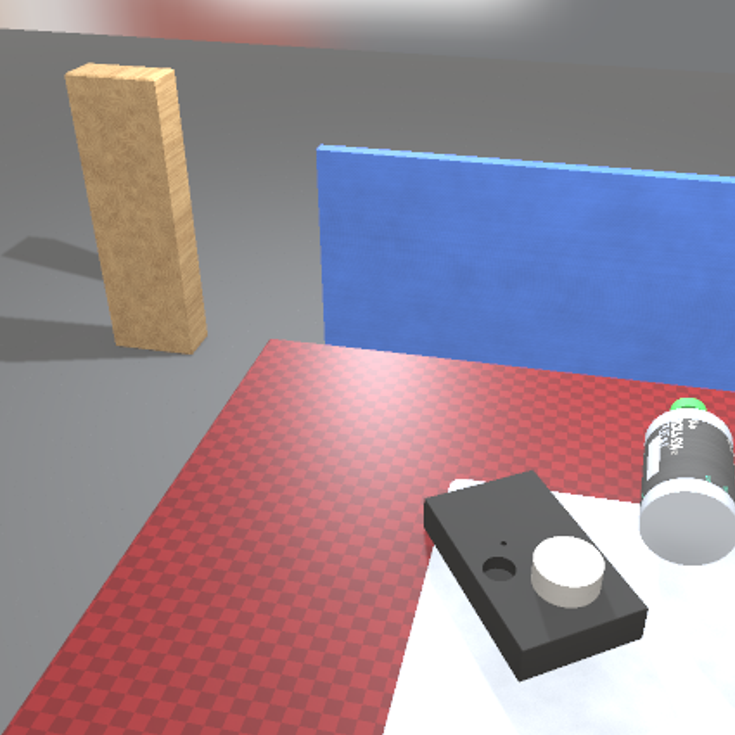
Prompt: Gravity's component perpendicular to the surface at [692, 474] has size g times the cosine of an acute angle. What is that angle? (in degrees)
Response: around 5°

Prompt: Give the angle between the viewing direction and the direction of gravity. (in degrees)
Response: around 58°

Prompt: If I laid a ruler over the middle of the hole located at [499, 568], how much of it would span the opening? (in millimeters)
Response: around 23 mm

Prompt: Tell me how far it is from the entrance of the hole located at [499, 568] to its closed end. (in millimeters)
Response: around 11 mm

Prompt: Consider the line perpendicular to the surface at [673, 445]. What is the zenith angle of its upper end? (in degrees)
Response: around 28°

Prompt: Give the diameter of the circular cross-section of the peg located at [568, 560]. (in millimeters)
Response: around 46 mm

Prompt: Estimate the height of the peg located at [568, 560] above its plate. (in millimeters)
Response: around 19 mm

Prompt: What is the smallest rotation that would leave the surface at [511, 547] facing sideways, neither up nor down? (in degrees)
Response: around 89°

